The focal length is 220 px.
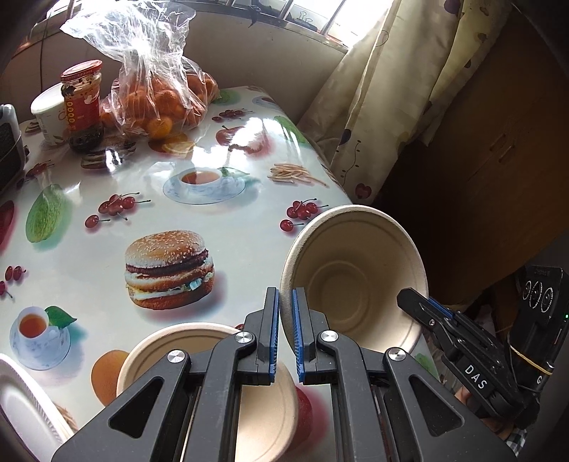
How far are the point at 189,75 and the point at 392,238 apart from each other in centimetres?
38.1

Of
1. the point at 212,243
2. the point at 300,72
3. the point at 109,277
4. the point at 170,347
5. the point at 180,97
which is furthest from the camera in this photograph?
the point at 300,72

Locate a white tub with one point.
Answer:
(48, 114)

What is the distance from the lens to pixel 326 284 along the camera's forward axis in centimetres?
18.1

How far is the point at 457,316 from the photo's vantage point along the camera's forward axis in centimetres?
14.3

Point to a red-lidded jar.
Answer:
(81,106)

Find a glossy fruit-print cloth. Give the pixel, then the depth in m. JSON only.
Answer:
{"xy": [142, 220], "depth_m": 0.206}

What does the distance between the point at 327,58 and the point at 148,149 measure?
564 millimetres

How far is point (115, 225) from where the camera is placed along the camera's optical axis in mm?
189

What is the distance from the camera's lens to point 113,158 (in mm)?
225

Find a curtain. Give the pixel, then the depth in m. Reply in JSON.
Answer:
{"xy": [384, 89], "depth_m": 0.353}

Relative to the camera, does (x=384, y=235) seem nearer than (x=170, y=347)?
No

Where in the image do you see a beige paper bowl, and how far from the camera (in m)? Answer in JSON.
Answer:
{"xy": [355, 277], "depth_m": 0.188}

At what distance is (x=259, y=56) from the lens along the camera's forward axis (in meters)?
0.418

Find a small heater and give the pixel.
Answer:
(8,149)

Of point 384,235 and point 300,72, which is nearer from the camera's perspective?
point 384,235

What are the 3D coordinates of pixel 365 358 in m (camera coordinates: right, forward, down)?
(0.031, 0.070, 0.046)

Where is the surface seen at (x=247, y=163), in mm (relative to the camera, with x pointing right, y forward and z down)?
(-54, 315, -114)

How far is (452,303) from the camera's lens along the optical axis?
0.702 meters

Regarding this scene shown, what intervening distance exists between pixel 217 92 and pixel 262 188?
0.262 metres

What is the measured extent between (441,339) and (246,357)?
0.430ft

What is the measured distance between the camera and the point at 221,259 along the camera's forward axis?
224 mm

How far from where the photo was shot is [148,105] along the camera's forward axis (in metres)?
0.228
